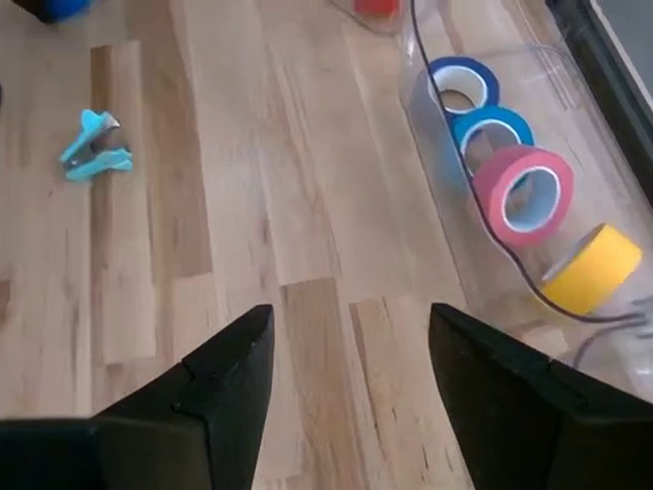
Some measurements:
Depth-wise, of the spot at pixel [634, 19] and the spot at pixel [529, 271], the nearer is the spot at pixel [529, 271].
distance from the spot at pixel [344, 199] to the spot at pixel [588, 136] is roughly 19.6 centimetres
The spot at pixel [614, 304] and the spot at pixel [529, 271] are 5.7 centimetres apart.
